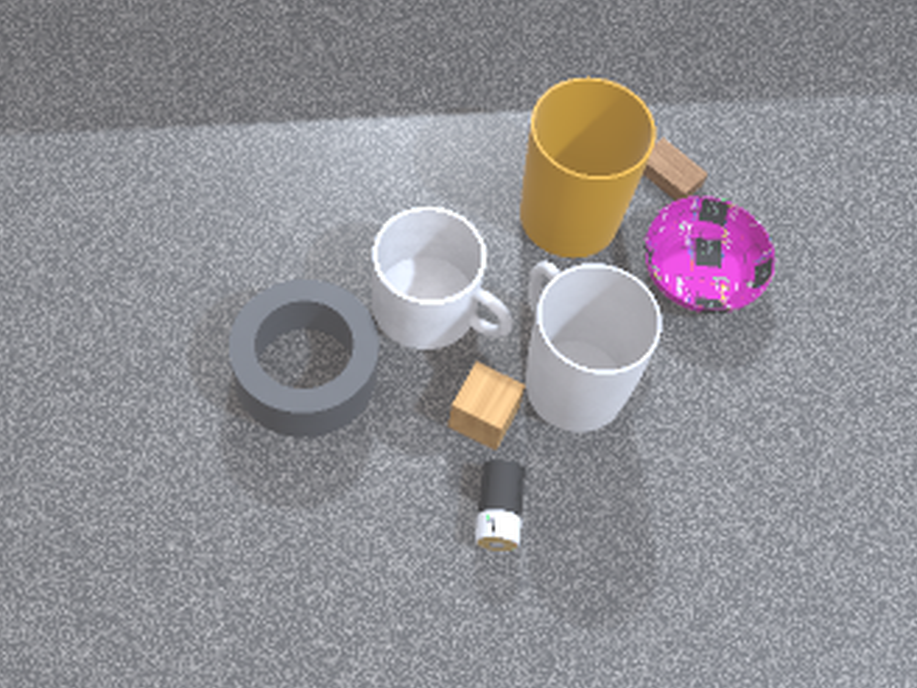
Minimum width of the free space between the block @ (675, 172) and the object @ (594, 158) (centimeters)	3.6
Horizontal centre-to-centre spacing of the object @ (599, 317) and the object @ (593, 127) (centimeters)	16.3
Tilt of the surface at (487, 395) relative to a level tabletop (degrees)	0
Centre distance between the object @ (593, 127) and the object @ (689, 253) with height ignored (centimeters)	12.1
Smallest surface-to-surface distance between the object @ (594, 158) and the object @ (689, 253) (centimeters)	2.2
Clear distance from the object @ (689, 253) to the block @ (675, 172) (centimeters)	1.6
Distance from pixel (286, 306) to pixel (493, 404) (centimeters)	17.9
